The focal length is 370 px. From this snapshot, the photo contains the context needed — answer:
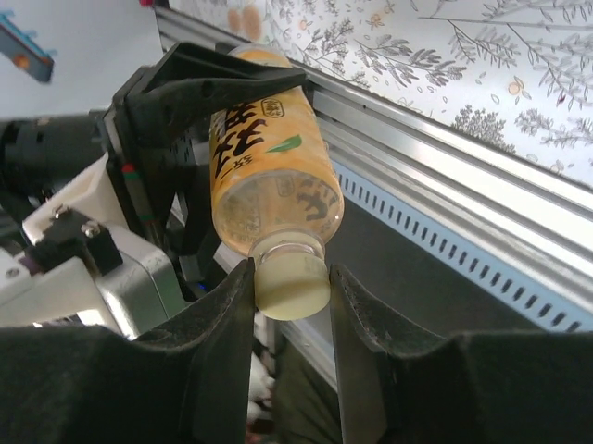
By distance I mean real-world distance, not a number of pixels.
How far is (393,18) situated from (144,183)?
252mm

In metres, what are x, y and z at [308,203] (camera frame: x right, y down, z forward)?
(0.004, -0.008, 0.165)

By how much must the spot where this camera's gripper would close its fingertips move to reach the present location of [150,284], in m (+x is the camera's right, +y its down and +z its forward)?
(-0.051, 0.004, -0.021)

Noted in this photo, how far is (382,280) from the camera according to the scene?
1.514 ft

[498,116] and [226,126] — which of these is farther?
[498,116]

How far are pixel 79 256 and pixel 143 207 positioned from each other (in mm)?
58

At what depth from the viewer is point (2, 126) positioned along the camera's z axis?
180 mm

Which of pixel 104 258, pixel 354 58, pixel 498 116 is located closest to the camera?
pixel 104 258

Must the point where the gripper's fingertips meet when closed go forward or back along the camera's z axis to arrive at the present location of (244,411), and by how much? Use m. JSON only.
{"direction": "back", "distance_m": 0.058}

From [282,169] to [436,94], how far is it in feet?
0.673

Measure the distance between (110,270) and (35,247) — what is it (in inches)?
0.88

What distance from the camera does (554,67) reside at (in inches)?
9.07

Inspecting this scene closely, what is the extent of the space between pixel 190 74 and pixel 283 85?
5.2 centimetres

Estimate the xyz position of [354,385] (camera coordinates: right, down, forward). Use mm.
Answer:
(10, 29, 64)

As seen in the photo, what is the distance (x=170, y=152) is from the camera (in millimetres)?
195

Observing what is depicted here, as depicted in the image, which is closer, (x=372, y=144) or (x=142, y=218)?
(x=142, y=218)

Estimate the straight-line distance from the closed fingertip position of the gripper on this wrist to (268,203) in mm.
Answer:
32

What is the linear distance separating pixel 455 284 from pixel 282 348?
576 mm

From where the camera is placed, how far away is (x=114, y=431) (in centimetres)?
3.4

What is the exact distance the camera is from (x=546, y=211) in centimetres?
27.2

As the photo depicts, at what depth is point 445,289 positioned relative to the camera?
38.3 cm

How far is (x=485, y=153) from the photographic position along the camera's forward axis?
0.289 metres

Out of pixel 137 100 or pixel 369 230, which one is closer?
pixel 137 100

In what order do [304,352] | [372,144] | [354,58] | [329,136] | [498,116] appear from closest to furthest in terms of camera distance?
1. [498,116]
2. [354,58]
3. [372,144]
4. [329,136]
5. [304,352]

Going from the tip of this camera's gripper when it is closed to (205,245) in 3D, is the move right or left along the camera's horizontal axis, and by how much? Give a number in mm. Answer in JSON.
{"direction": "left", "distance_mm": 50}

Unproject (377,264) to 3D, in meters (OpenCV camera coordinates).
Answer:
(0.099, 0.054, 0.454)

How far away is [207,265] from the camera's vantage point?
0.203 m
